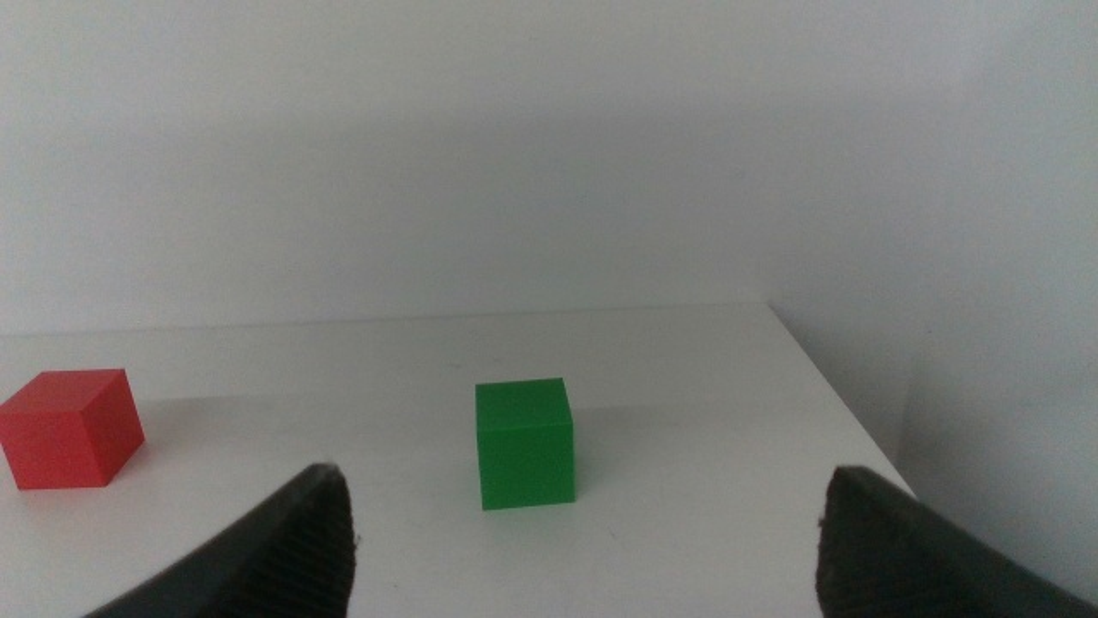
The green cube at (524, 414) is roughly 5 centimeters across.
